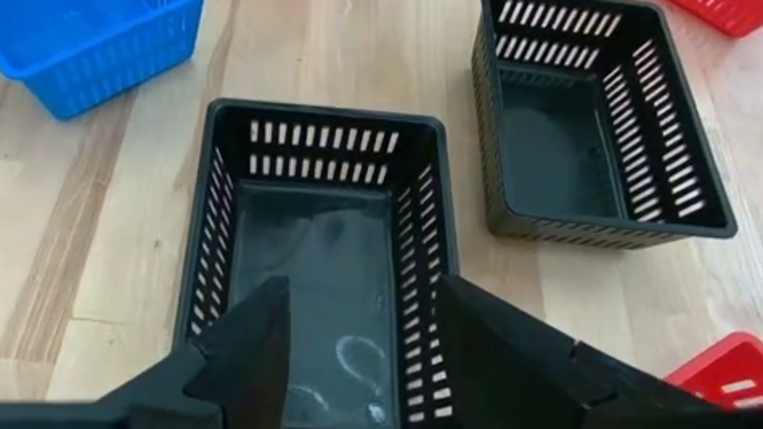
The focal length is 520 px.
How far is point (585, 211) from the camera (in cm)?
29.3
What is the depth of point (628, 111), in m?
0.309
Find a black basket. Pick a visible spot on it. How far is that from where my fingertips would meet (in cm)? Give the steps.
Where the fingertips would meet: pixel (363, 296), depth ≈ 10.9 cm
Black basket: pixel (596, 158), depth ≈ 31.1 cm
Ahead = object depth - fingertip depth = 31.1 - 10.9 = 20.2 cm
Right of the fingertips ≈ 16.0 cm
Down from the fingertips ≈ -4.8 cm
Distance = √(ahead² + right² + down²) = √(20.2² + 16.0² + (-4.8)²) = 26.2 cm
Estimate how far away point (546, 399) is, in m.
0.065
